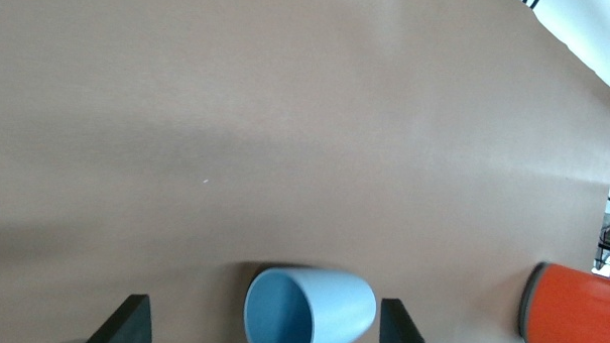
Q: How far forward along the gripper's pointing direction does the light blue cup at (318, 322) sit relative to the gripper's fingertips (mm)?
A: 116 mm.
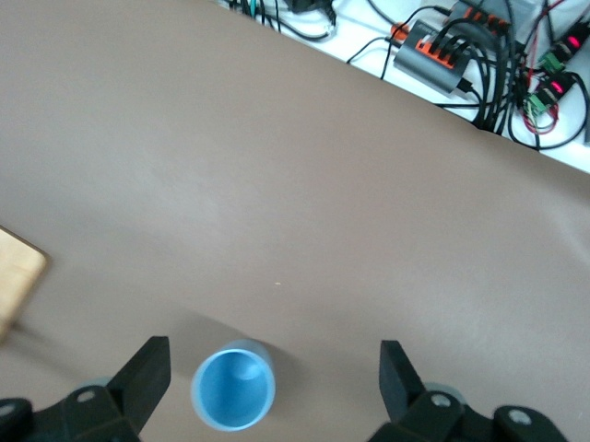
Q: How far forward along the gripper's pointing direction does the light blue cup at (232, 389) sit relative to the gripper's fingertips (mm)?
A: 255 mm.
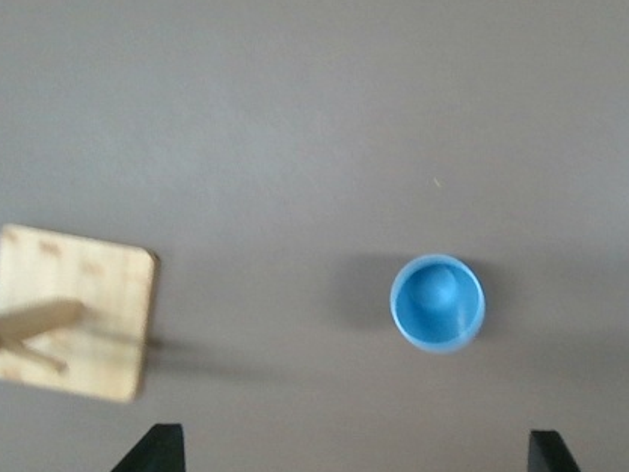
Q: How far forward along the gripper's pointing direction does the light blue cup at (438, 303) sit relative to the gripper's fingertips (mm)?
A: 430 mm.
